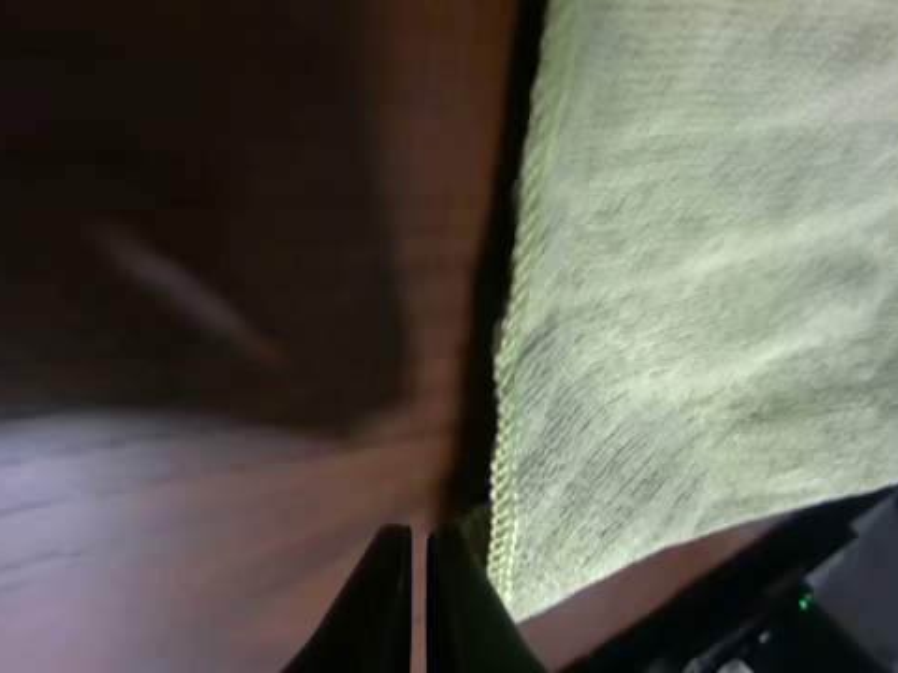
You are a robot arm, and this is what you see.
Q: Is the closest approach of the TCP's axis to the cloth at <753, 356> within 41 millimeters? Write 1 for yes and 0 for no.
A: 0
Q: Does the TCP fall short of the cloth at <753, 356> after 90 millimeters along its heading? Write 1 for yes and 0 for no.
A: 0
